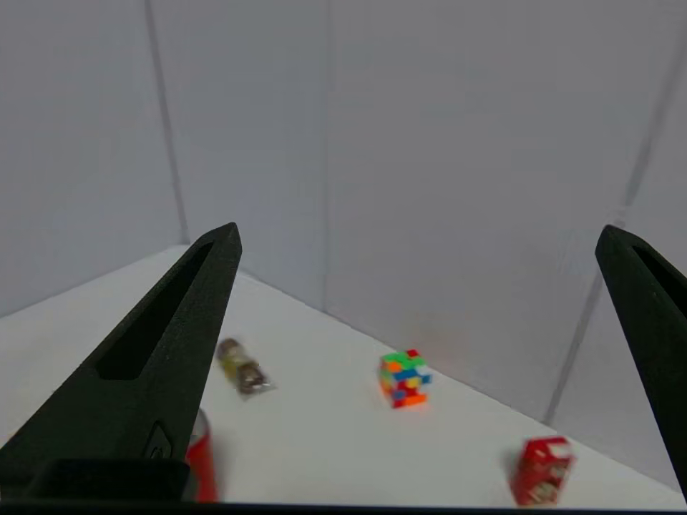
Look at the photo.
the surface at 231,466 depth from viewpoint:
0.590 m
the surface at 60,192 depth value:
0.825 m
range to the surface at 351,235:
0.751 m
